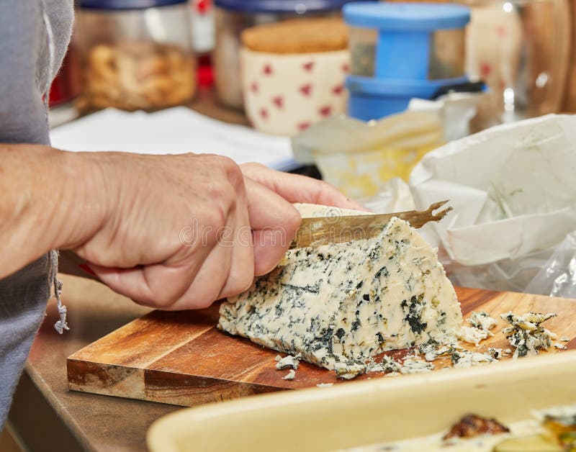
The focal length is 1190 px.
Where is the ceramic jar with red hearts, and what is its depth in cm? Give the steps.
Position in the image: (294, 73)
Endpoints: (258, 128), (331, 19)
Apparent span = √((331 - 258)² + (128 - 19)²) = 131 px
True span ≈ 12.8 cm
Depth = focal length × true span / apparent span = 1190 × 12.8 / 131 = 116.3 cm
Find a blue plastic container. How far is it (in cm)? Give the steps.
Position in the image: (389, 94)
Endpoints: (349, 101), (467, 81)
Apparent span = √((467 - 349)² + (101 - 81)²) = 120 px
True span ≈ 10.5 cm
Depth = focal length × true span / apparent span = 1190 × 10.5 / 120 = 104.1 cm
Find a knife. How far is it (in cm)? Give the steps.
Position in the image: (358, 225)
Endpoints: (294, 237), (451, 209)
Apparent span = √((451 - 294)² + (237 - 209)²) = 159 px
True span ≈ 10.5 cm
Depth = focal length × true span / apparent span = 1190 × 10.5 / 159 = 78.6 cm
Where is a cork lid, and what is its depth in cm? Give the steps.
Position in the image: (298, 36)
Endpoints: (242, 39), (347, 33)
Apparent span = √((347 - 242)² + (39 - 33)²) = 105 px
True span ≈ 10.2 cm
Depth = focal length × true span / apparent span = 1190 × 10.2 / 105 = 115.6 cm
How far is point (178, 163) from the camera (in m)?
0.714
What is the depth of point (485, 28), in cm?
109.3
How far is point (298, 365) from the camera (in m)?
0.748
